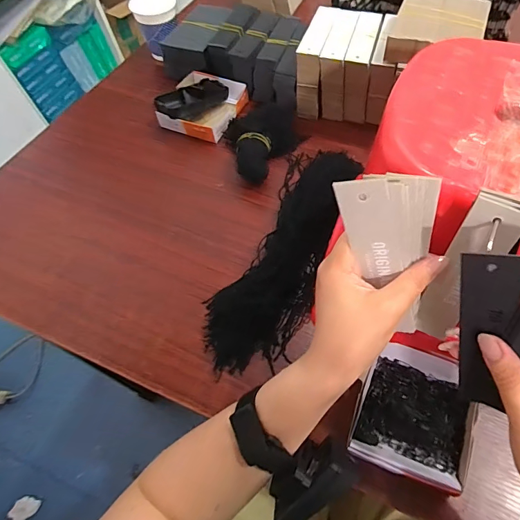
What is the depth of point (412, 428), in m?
0.35
